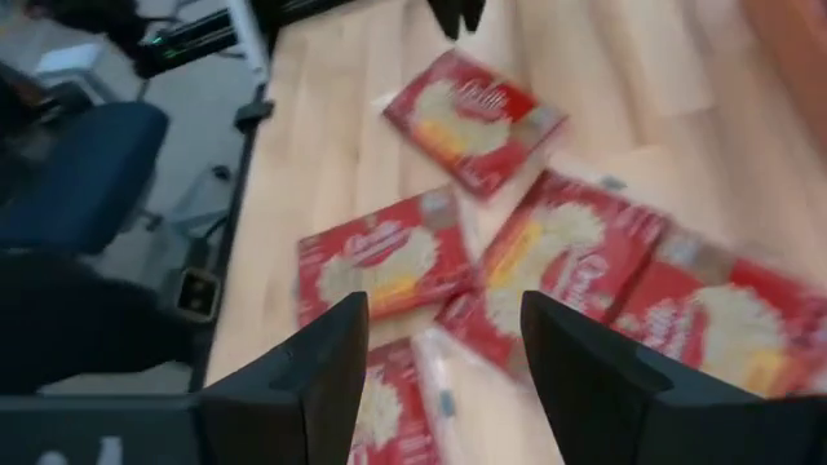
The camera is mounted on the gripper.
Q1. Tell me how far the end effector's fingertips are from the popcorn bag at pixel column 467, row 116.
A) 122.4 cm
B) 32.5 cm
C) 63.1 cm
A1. B

